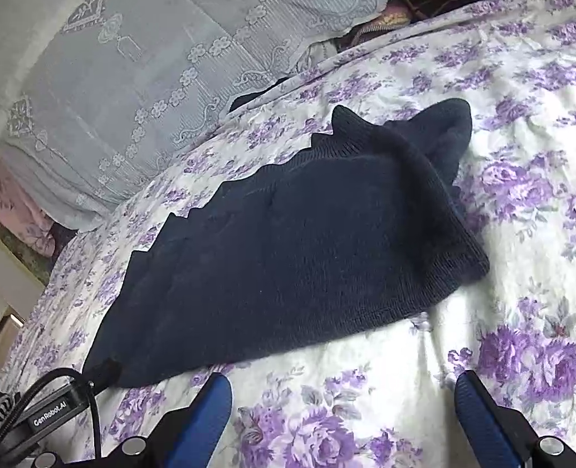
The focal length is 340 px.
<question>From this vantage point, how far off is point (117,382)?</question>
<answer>23.7 cm.</answer>
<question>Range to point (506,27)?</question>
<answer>32.8 cm.</answer>
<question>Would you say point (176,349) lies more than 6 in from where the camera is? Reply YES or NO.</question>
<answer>YES</answer>
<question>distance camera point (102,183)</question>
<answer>98.7 cm from the camera.</answer>
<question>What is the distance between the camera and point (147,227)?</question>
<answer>About 51.7 cm from the camera.</answer>
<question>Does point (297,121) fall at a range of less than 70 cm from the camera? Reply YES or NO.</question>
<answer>YES</answer>
